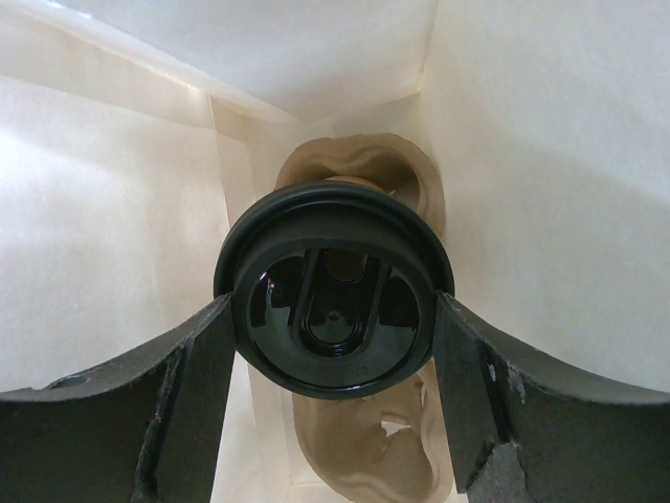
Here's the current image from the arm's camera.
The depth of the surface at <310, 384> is 15.8 cm.
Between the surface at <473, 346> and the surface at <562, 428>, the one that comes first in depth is the surface at <562, 428>.
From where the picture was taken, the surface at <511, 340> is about 10.0 cm away.
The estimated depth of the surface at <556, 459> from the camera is 6.4 cm.
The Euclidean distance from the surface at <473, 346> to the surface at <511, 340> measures 0.9 cm.
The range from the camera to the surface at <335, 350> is 15.2 cm.
